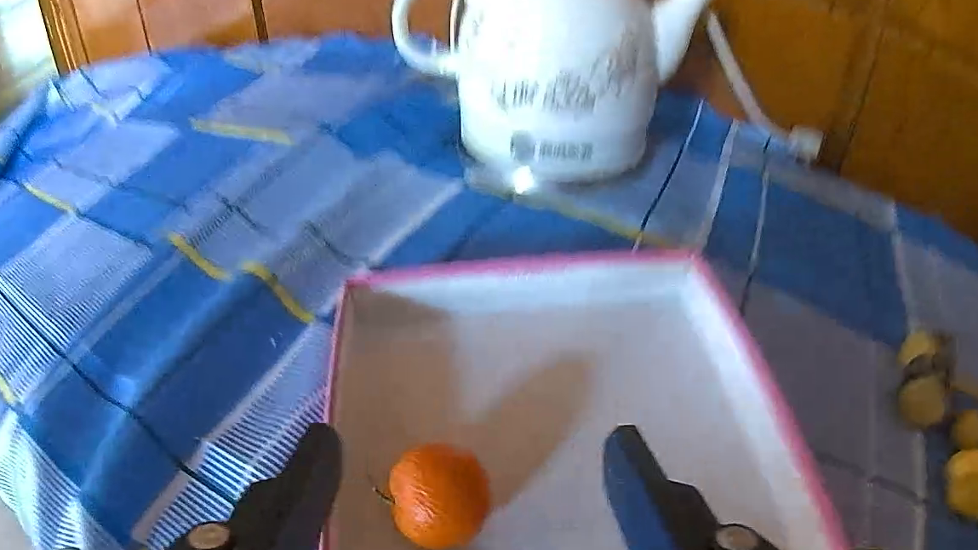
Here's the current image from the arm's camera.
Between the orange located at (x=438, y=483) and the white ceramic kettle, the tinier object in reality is the orange.
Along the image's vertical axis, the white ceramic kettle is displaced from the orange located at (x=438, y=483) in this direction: up.
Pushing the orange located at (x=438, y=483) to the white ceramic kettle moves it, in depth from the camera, farther
